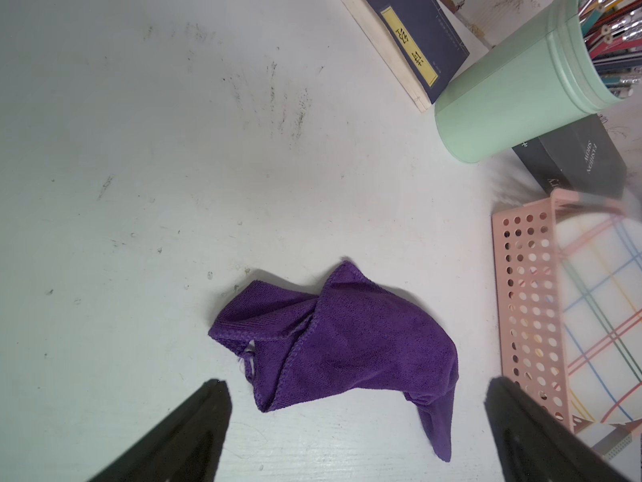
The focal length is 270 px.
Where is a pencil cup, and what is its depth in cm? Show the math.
Position in the image: (532, 87)
Edge pixels: (499, 44), (538, 135)
Apparent span = sqrt((538 - 499)**2 + (135 - 44)**2) = 99 px
True span ~ 9.5 cm
Depth = focal length * true span / apparent span = 270 * 9.5 / 99 = 25.9 cm
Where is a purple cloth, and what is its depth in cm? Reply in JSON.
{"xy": [339, 340], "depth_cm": 23.6}
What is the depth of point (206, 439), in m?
0.08
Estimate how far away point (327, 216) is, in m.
0.26
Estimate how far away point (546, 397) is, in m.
0.30
